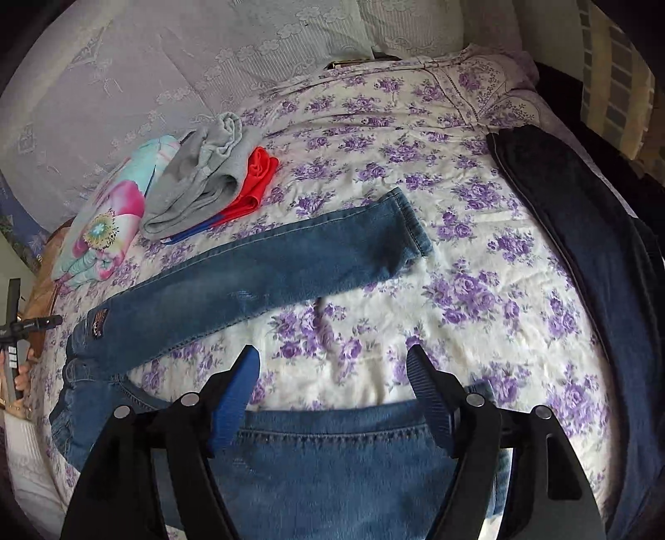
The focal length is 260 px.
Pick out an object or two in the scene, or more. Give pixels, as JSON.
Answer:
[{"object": "dark navy garment", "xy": [582, 249]}]

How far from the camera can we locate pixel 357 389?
0.204m

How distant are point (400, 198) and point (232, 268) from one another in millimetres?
212

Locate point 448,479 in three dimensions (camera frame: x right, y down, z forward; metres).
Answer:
(0.085, 0.146, 0.134)

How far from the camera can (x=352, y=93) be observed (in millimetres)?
423

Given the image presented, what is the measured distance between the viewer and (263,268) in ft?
0.929

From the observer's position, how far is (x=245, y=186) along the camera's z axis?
365 mm

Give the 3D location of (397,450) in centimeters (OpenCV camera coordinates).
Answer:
(4.7, 12.5, 15.8)

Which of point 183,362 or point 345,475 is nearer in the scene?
point 345,475

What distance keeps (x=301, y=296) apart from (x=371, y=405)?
12.9 cm

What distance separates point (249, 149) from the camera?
364mm

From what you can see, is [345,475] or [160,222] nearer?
[345,475]

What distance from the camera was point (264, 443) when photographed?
0.178 metres

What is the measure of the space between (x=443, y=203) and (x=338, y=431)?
0.920ft

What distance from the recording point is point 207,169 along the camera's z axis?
1.075 ft

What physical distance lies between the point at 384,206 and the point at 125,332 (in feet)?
1.271

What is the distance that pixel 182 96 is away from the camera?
46.7cm

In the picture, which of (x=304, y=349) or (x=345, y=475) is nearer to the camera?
(x=345, y=475)
